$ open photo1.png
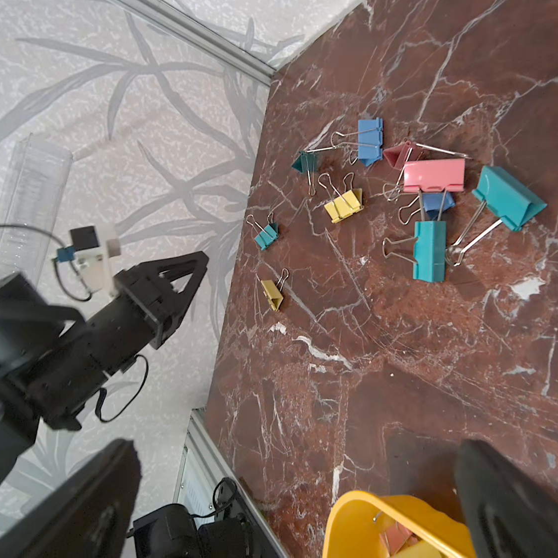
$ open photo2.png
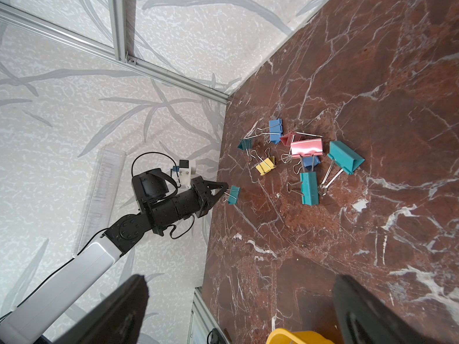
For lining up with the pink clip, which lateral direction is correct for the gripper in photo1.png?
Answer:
right
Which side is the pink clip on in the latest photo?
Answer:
right
